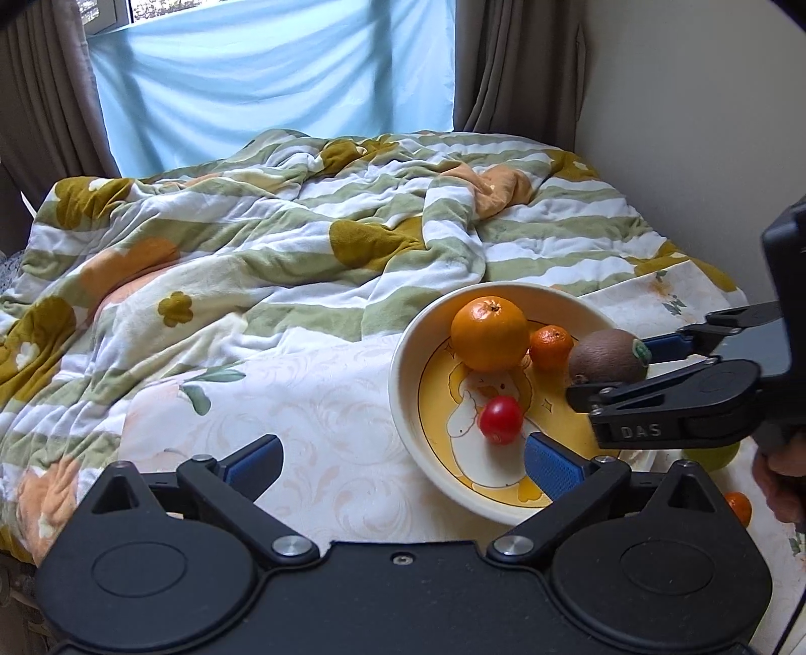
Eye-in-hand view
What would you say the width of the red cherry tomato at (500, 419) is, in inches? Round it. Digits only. 1
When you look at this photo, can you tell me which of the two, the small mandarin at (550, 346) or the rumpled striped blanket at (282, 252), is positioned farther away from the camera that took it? rumpled striped blanket
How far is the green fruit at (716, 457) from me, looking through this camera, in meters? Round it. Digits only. 0.20
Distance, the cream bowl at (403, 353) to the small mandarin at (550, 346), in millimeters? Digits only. 107
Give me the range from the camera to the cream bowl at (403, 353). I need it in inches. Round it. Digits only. 10
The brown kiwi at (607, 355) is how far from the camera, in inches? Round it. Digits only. 8
